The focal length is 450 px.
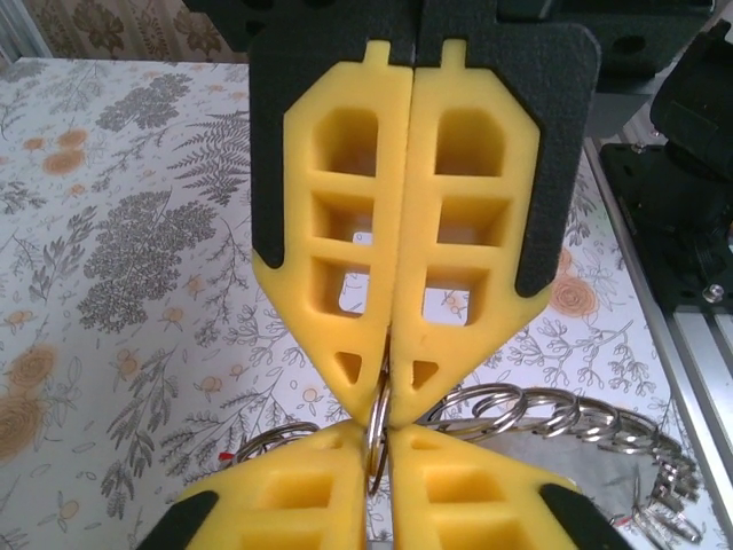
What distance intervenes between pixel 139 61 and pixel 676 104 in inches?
26.44

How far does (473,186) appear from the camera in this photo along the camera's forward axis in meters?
0.07

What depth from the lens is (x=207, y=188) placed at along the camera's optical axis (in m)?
0.42

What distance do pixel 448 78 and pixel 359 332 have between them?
0.04 metres

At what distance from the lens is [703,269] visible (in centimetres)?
34.2

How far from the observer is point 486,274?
0.243 feet

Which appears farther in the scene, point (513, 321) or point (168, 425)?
point (168, 425)

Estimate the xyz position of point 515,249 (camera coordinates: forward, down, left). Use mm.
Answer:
(70, -4, -23)

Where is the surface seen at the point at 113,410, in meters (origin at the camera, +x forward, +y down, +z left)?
(0.289, 0.088, 0.167)

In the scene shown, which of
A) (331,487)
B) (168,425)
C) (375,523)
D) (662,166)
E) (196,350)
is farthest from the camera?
(662,166)

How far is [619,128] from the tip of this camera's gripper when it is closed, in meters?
0.10

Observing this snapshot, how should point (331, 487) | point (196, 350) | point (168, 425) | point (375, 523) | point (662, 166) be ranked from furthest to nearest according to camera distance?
point (662, 166) > point (196, 350) > point (168, 425) > point (375, 523) > point (331, 487)

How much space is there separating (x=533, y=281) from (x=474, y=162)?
23mm

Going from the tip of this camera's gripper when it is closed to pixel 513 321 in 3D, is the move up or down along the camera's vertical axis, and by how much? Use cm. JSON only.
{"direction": "up", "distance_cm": 2.7}

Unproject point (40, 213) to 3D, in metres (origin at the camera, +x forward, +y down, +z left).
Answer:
(0.404, -0.057, 0.302)

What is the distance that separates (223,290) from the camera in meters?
0.35

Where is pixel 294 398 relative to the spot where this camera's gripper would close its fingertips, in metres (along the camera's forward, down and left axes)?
(0.200, 0.046, 0.052)

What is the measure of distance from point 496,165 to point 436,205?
0.039 ft

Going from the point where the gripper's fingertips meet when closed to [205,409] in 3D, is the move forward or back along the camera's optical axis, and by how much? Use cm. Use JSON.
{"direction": "forward", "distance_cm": 19.5}

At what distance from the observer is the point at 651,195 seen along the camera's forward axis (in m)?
0.37

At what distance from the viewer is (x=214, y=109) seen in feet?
1.68

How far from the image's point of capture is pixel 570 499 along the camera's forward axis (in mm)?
61

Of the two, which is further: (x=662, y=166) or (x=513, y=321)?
(x=662, y=166)

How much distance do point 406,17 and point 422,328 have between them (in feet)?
0.16

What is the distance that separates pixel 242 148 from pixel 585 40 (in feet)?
1.46

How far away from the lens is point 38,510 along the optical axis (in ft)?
0.83

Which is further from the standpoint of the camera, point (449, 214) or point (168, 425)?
point (168, 425)
